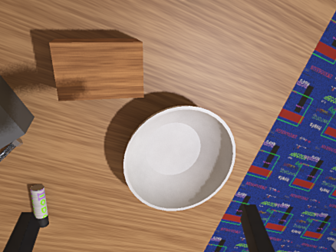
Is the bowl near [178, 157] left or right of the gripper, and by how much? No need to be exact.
Roughly 3 centimetres to the right for the bowl near [178, 157].

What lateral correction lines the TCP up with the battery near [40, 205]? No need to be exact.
12 centimetres to the left.

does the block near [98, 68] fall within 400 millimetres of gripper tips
yep

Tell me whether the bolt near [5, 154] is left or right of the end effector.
Left.

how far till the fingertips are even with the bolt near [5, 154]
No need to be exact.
14 centimetres or so.

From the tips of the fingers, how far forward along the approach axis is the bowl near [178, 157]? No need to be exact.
About 17 centimetres, forward only.

